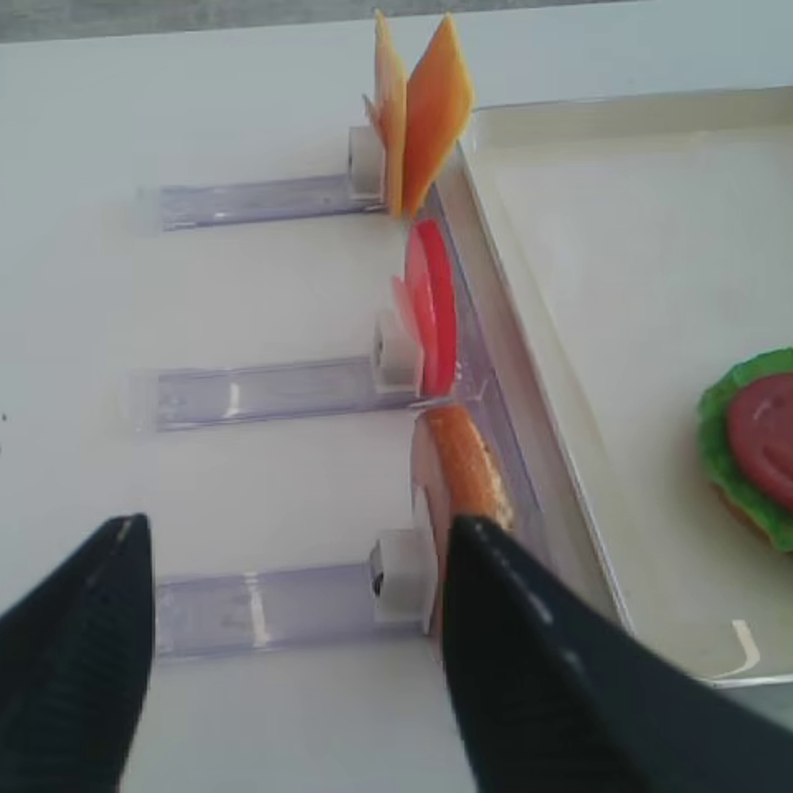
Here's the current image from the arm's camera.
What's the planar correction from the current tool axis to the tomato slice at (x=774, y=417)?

20.9 centimeters to the right / 8.1 centimeters down

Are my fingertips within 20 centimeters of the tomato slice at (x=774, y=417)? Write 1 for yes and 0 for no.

0

